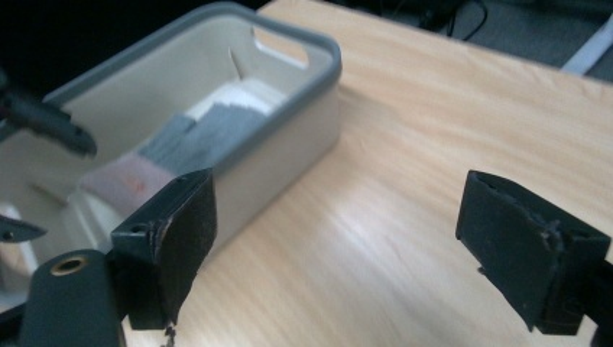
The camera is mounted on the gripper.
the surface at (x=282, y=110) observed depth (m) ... 0.207
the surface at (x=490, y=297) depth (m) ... 0.198
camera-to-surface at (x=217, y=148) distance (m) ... 0.289
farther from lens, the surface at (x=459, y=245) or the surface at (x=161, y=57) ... surface at (x=161, y=57)
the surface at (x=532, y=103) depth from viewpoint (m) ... 0.287
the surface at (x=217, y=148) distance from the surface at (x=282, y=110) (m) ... 0.107
